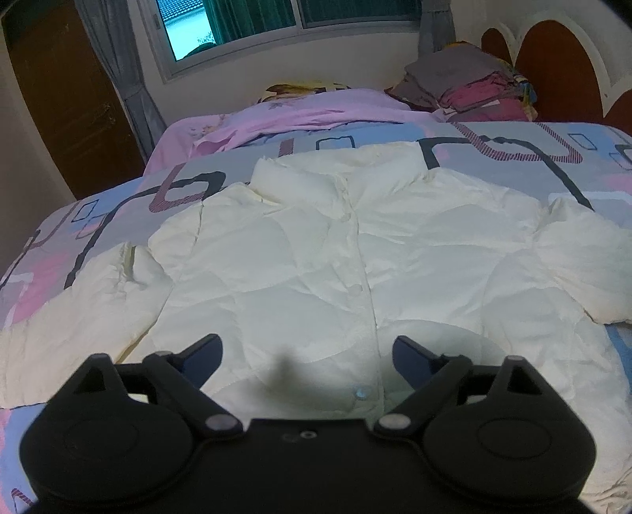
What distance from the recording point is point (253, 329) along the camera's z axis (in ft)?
0.784

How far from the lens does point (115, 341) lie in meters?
0.235

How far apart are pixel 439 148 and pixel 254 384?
0.419 m

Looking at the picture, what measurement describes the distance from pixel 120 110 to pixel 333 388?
2047mm

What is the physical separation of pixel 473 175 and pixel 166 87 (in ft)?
5.949

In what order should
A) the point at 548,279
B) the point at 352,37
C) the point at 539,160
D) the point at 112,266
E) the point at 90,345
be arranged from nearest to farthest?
the point at 548,279 < the point at 90,345 < the point at 112,266 < the point at 539,160 < the point at 352,37

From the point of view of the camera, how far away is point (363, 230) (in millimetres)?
287

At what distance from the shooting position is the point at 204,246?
0.307 metres

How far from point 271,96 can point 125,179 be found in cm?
124.5

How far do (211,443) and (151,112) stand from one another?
6.368 feet

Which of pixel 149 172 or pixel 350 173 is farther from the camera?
pixel 149 172

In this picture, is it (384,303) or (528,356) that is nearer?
(528,356)

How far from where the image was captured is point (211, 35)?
126.0 centimetres

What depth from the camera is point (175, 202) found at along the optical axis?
438 mm

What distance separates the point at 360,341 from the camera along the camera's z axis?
215 millimetres

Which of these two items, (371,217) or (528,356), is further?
(371,217)

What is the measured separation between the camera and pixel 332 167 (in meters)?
0.347

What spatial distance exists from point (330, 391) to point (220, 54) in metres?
1.843

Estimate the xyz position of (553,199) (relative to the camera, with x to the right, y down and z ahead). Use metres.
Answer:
(0.331, -0.095, 0.291)

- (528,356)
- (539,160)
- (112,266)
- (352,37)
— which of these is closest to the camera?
(528,356)

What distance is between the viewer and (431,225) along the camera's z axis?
27.2cm

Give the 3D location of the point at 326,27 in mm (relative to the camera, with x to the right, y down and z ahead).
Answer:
(93, -1381, 1265)

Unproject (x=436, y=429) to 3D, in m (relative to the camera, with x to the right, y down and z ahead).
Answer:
(0.028, 0.036, 0.054)
